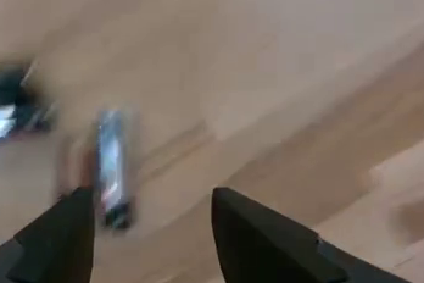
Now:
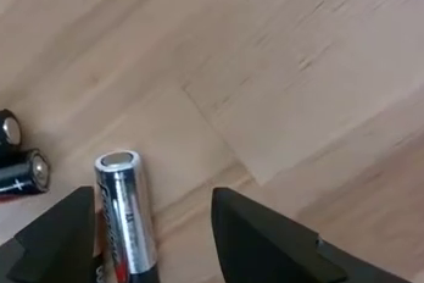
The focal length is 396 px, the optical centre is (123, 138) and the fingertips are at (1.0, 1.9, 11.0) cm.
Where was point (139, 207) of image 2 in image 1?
[125, 152]
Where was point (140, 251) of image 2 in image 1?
[120, 188]
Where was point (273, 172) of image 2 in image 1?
[229, 131]
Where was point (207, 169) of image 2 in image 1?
[181, 125]
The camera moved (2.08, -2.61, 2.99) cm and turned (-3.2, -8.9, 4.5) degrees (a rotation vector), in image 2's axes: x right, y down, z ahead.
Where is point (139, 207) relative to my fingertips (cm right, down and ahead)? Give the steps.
In image 1: (125, 152)
Lens distortion: small
Corrected for the turn = (125, 152) rotated by (3.2, 8.9, -4.5) degrees = (187, 127)
Parallax in y = 127 - 207 = -80 px
Pixels from centre = 127 - 138 = -11 px
Depth = (focal length * move down - pixels from centre * move ahead) / parallax = (396 * (-2.61) - (-11) * 2.99) / (-80) = (-1033.56 - (-32.89)) / (-80) = -1000.67 / (-80) = 12.5 cm
Right of the camera = (x - centre x) * depth / focal length = (139 - 123) * 12.5 / 396 = 0.5 cm
Down from the camera = (y - centre y) * depth / focal length = (207 - 138) * 12.5 / 396 = 2.2 cm
From the fingertips = (right, down, depth) - fingertips = (0.5, 2.2, 12.5) - (1.0, 1.9, 11.0) = (-0.5, 0.3, 1.5) cm
If I closed now, would that point be between the fingertips? maybe
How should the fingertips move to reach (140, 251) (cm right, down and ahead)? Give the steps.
In image 1: (120, 188)
Lens distortion: small
Corrected for the turn = (120, 188) rotated by (3.2, 8.9, -4.5) degrees = (185, 164)
Parallax in y = 164 - 251 = -87 px
Pixels from centre = 164 - 138 = 26 px
Depth = (focal length * move down - pixels from centre * move ahead) / parallax = (396 * (-2.61) - 26 * 2.99) / (-87) = (-1033.56 - 77.74) / (-87) = -1111.3 / (-87) = 12.8 cm
Right of the camera = (x - centre x) * depth / focal length = (140 - 123) * 12.8 / 396 = 0.5 cm
Down from the camera = (y - centre y) * depth / focal length = (251 - 138) * 12.8 / 396 = 3.7 cm
From the fingertips = (right, down, depth) - fingertips = (0.5, 3.7, 12.8) - (1.0, 1.9, 11.0) = (-0.5, 1.8, 1.8) cm
If I closed now, would that point be between the fingertips? no
